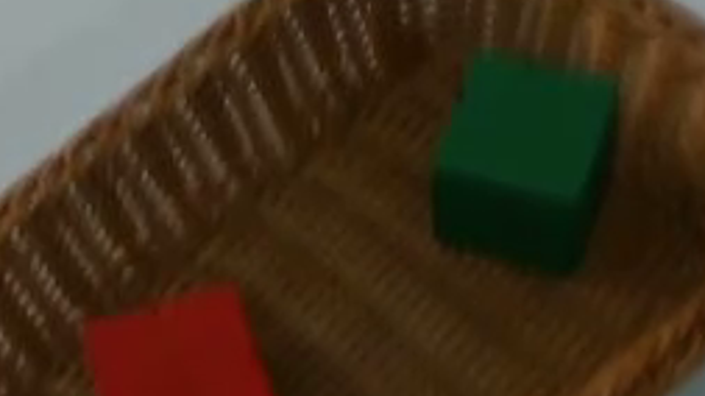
Operator: Does the green cube at (x=525, y=154) measure less than 0.023 meters from side to side?
a: No
b: Yes
Robot: a
Operator: What's the z-distance of the basket at (x=458, y=391) from the camera?
a: 0.290 meters
b: 0.543 meters
c: 0.083 meters
d: 0.155 meters
Robot: b
Operator: Checking: how far is the basket at (x=458, y=391) from the green cube at (x=525, y=154)?
a: 0.043 meters
b: 0.079 meters
Robot: b
